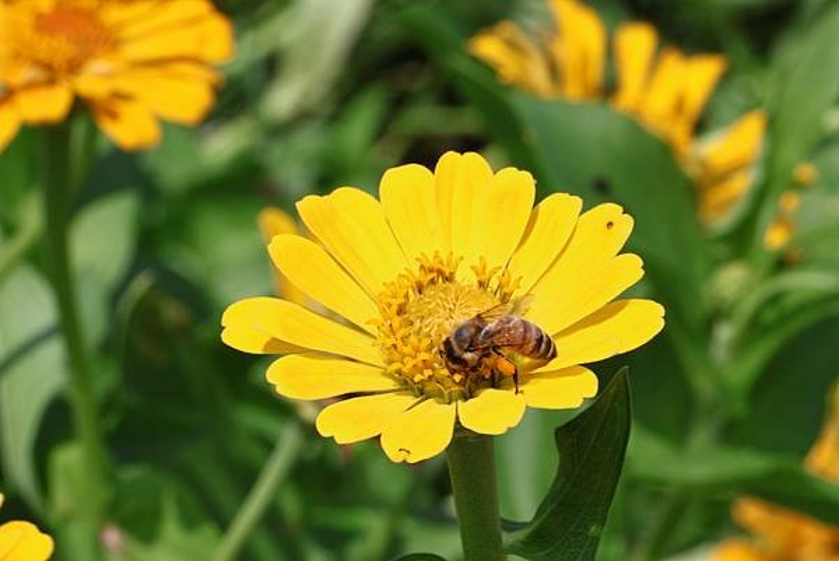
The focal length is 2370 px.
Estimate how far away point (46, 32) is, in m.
0.332
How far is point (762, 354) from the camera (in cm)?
35.4
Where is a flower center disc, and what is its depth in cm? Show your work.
Location: (435, 322)
Endpoints: (411, 388), (457, 260)
Size in pixels = √((457 − 411)² + (388 − 260)²) = 136 px
Physical size ≈ 1.5 cm
Depth = focal length × physical size / size in pixels = 2370 × 1.5 / 136 = 26.1 cm
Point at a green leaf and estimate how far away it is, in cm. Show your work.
Location: (102, 255)
Endpoints: (88, 340), (115, 193)
Size in pixels = √((115 − 88)² + (340 − 193)²) = 149 px
Physical size ≈ 2.5 cm
Depth = focal length × physical size / size in pixels = 2370 × 2.5 / 149 = 39.8 cm
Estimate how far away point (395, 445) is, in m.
0.238
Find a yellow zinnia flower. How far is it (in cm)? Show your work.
Location: (436, 291)
Endpoints: (223, 337), (642, 270)
Size in pixels = √((642 − 223)² + (337 − 270)²) = 424 px
Physical size ≈ 4.7 cm
Depth = focal length × physical size / size in pixels = 2370 × 4.7 / 424 = 26.3 cm
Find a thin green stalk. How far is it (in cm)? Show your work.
Location: (70, 322)
Endpoints: (51, 129), (95, 529)
Size in pixels = √((95 − 51)² + (529 − 129)²) = 402 px
Physical size ≈ 5.6 cm
Depth = focal length × physical size / size in pixels = 2370 × 5.6 / 402 = 33.0 cm
